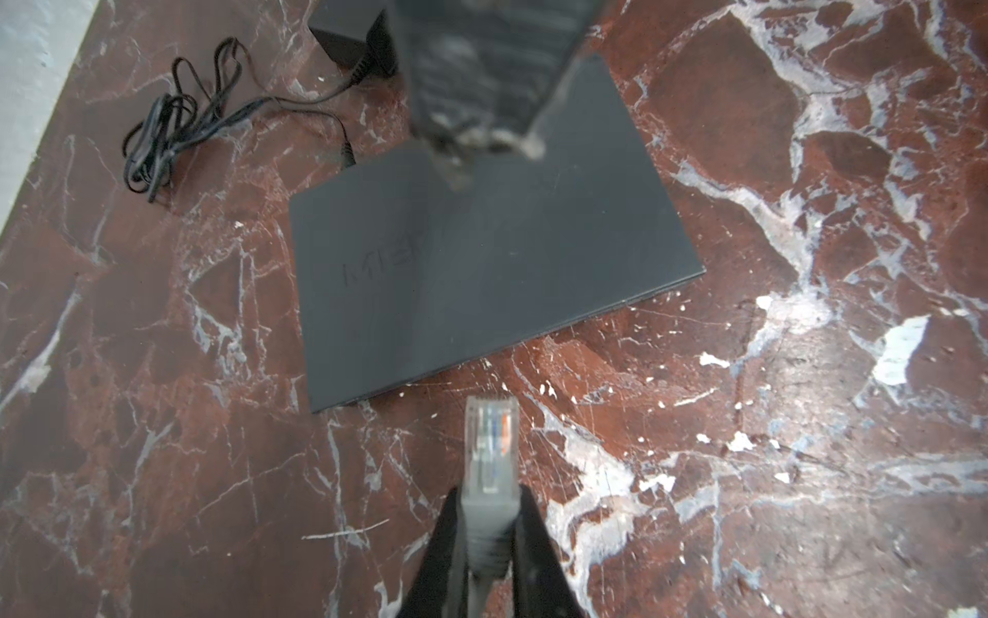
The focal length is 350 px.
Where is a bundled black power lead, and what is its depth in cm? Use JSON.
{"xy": [171, 122], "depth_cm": 24.4}
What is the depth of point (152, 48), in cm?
28.5
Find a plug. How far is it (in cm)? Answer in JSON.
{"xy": [489, 444], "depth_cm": 7.5}
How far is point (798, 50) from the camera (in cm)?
15.4
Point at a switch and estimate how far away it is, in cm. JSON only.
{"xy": [481, 268], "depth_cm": 13.9}
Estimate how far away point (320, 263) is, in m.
0.16
